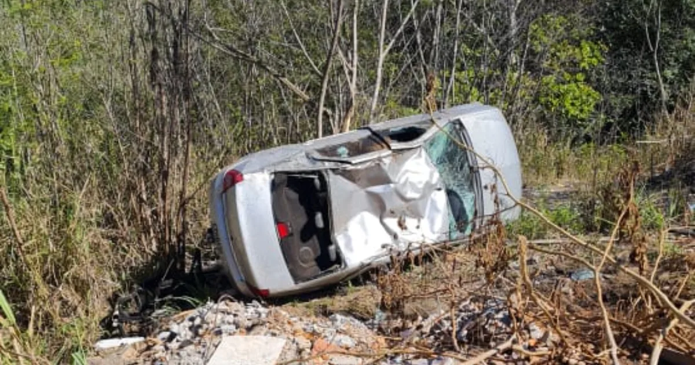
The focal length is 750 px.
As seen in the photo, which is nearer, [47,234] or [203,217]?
[47,234]

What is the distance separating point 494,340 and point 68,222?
3.51m

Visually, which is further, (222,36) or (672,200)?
(222,36)

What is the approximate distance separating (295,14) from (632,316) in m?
6.14

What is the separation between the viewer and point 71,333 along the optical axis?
213 inches

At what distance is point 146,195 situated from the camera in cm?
680

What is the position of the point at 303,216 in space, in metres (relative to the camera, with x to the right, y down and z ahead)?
(-0.34, 0.27, 5.82)

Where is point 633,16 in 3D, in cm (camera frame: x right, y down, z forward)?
(540, -313, 1419)

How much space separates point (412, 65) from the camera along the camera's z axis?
34.1 feet

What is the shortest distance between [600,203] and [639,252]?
2.97 m

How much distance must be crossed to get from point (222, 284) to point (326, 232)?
1.16 metres

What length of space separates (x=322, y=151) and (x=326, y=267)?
95 centimetres

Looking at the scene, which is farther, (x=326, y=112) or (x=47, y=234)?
(x=326, y=112)

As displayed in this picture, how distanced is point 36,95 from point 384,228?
3.34 meters

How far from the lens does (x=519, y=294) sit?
12.9 ft

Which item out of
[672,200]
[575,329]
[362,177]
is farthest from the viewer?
[672,200]

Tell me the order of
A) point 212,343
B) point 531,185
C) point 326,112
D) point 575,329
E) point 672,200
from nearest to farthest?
point 575,329
point 212,343
point 672,200
point 326,112
point 531,185

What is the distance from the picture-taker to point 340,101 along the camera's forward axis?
8.58 m

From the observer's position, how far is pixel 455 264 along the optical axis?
17.6 feet

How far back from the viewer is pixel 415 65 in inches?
417

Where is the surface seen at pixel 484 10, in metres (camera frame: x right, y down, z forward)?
(1.95, -2.46, 10.72)

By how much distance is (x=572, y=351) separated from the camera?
13.1 ft

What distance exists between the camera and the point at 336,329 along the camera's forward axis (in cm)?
514
